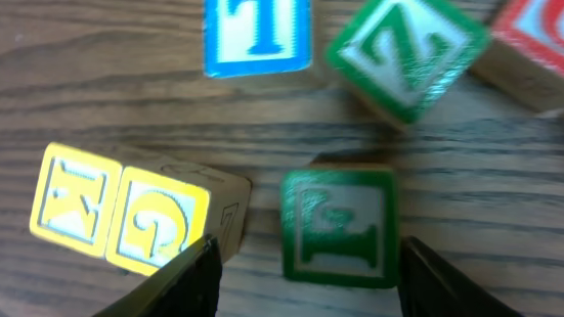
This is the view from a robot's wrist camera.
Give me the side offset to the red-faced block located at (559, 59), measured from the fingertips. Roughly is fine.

Right by 6 cm

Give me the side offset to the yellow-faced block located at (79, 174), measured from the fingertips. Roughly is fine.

Left by 7 cm

